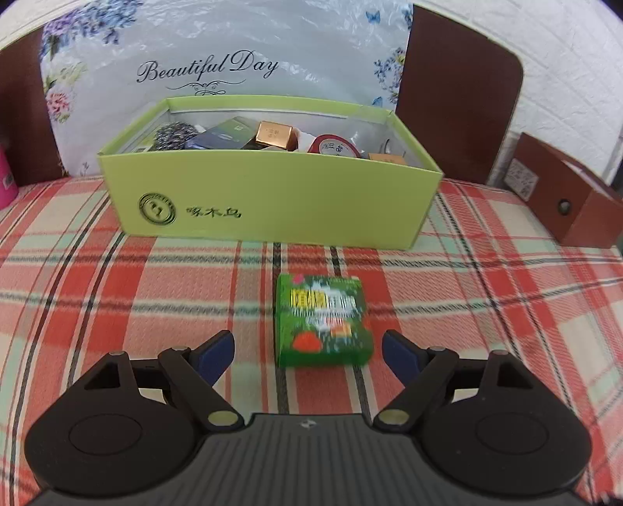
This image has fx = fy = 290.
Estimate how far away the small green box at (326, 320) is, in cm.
17.8
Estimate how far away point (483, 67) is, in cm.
27.8
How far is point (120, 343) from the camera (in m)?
0.17
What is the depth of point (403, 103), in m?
0.32
